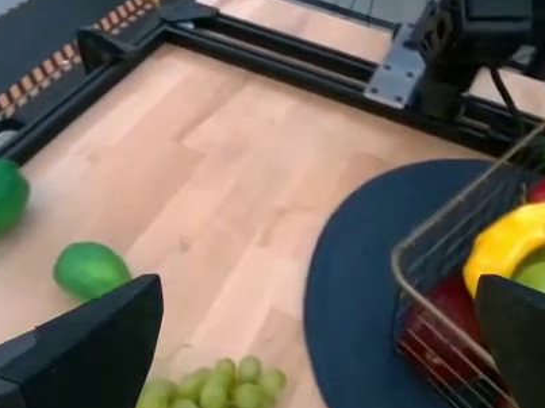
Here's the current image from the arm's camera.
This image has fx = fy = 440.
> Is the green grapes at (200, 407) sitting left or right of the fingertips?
left
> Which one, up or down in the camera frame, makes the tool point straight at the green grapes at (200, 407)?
down
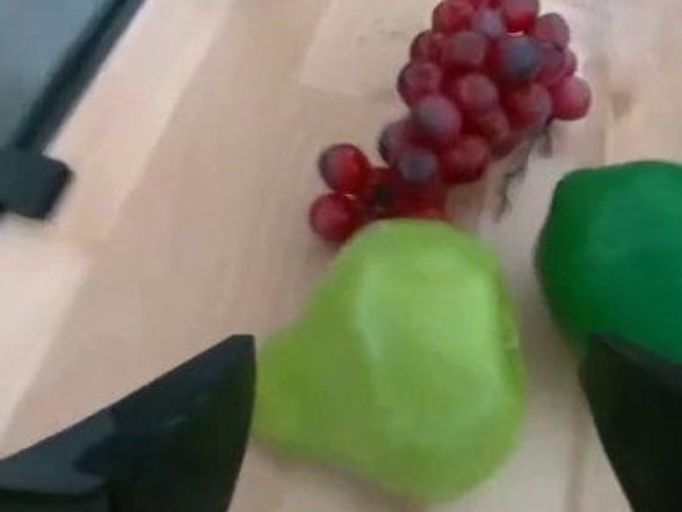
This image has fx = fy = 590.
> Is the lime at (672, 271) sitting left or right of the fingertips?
right
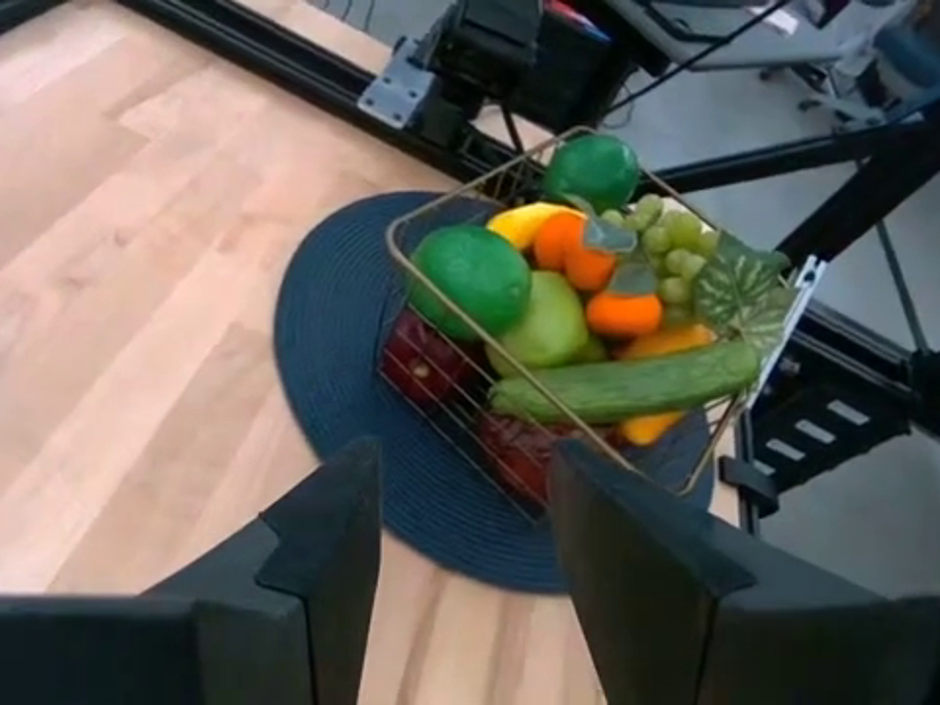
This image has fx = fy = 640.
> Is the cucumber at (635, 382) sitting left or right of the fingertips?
right
